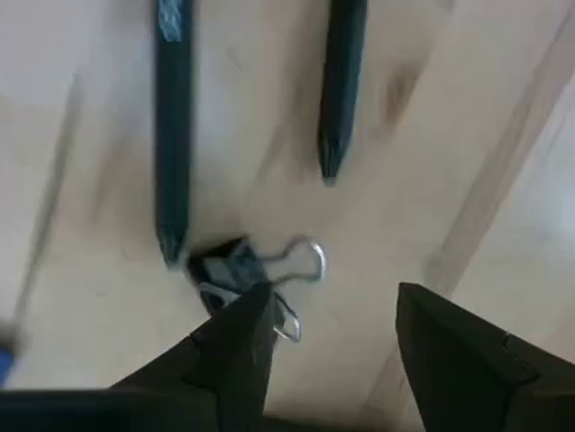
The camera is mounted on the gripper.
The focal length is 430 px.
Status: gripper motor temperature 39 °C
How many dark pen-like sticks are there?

Two

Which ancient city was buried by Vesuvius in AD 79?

Pompeii was buried when Mount Vesuvius erupted in AD 79.

How far must the jaws travel forward to reach the level of the black binder clip at column 229, row 268?

Close to 20 mm.

how far sideways is the black binder clip at column 229, row 268 from the tool tip

It's 33 mm left.

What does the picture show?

A blurry view of a wooden surface with two dark, pointed pen-like sticks and a black binder clip, with dark gripper fingers at the bottom.

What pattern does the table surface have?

Wood grain

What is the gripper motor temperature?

39 °C

